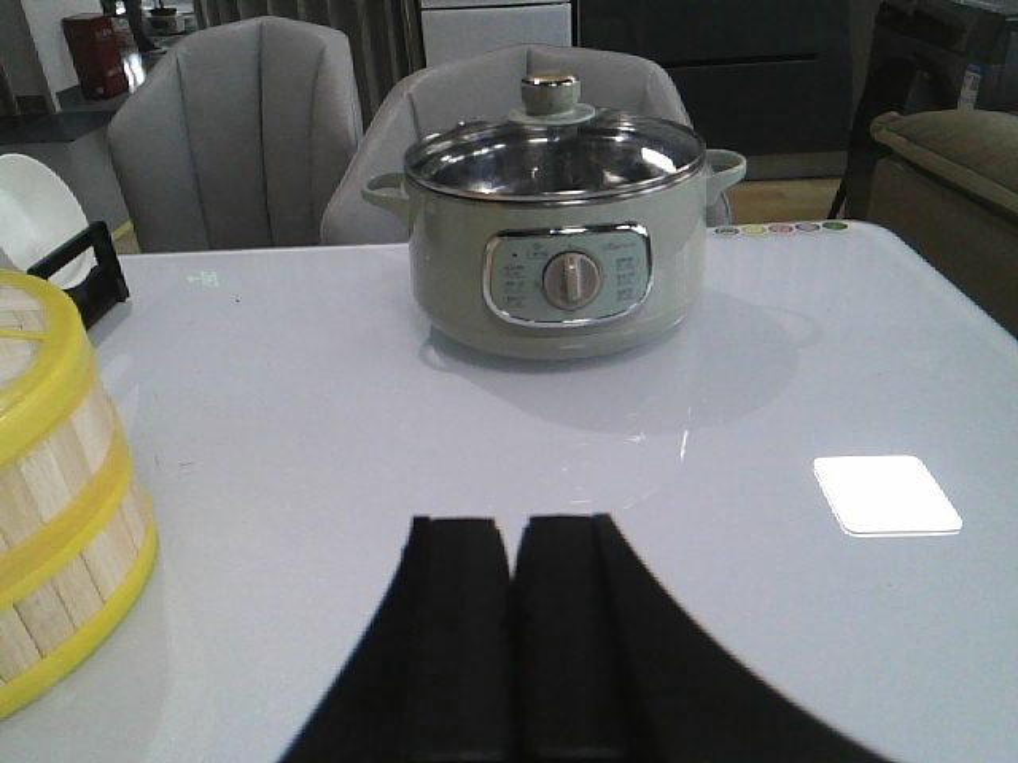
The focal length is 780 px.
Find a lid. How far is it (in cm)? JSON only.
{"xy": [616, 143], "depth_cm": 60.1}
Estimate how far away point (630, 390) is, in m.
0.580
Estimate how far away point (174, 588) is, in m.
0.431
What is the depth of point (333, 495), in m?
0.494
